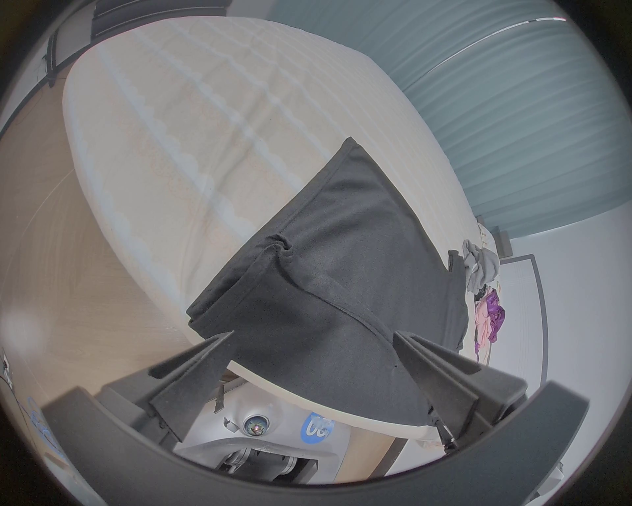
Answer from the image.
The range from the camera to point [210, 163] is 13.0cm.
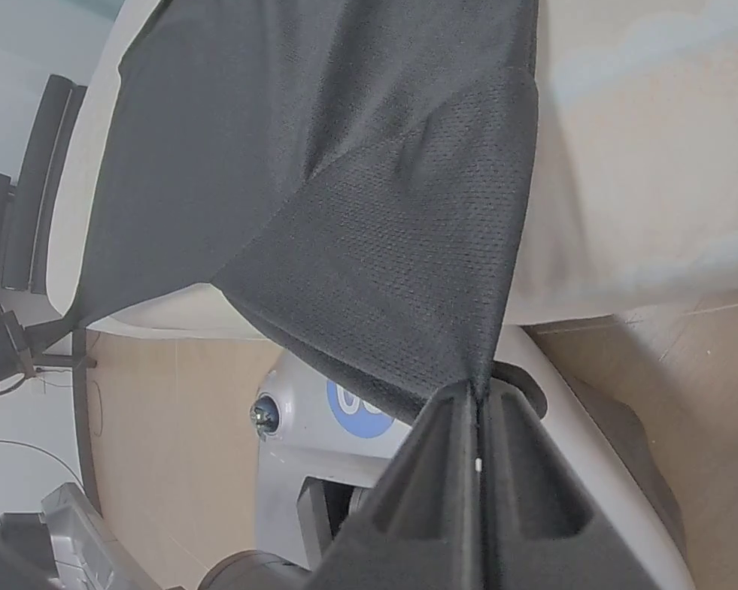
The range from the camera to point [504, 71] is 10.9cm.
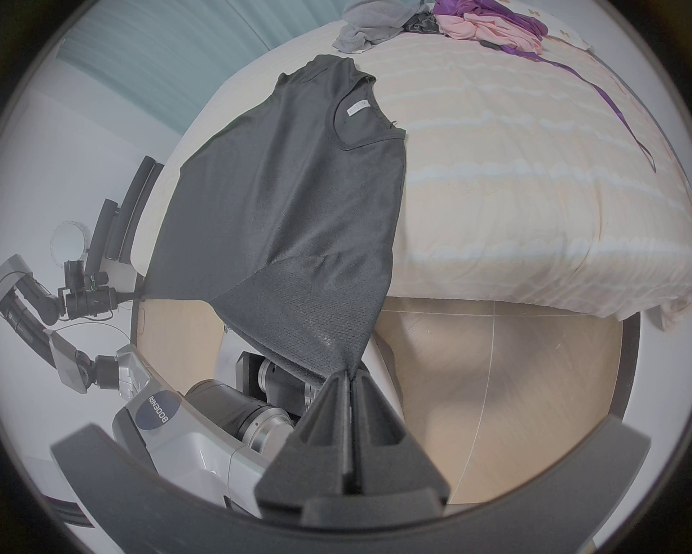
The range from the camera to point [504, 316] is 42.2cm.
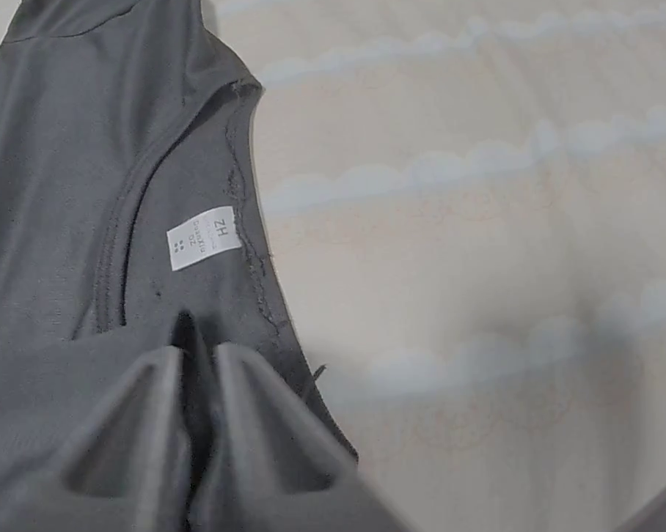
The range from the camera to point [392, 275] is 15.0cm.
